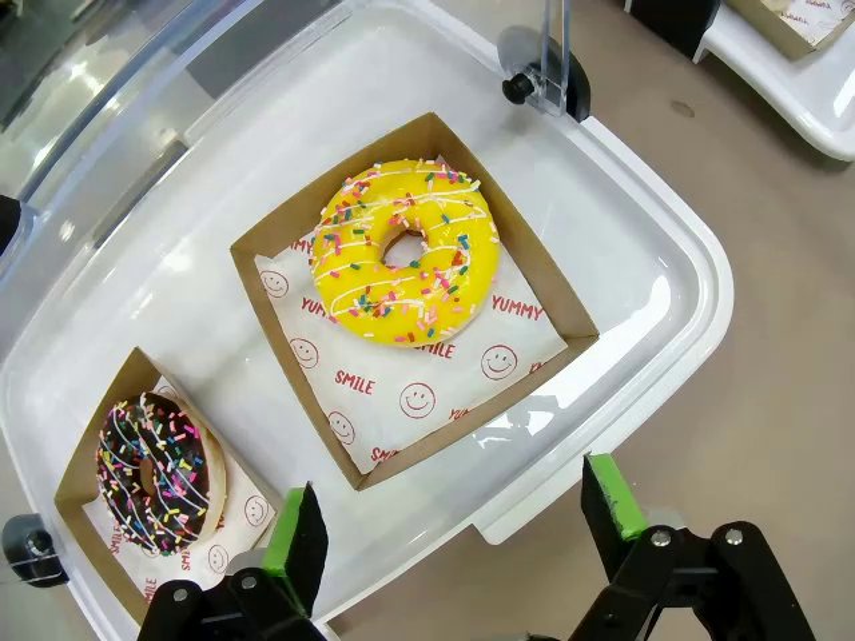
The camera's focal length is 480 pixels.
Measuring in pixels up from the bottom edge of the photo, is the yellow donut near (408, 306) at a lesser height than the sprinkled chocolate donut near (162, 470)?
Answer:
No
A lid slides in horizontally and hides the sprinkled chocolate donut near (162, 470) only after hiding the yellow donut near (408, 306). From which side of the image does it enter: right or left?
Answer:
Right
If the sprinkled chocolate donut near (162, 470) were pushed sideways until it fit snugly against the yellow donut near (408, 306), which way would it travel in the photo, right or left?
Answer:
Right
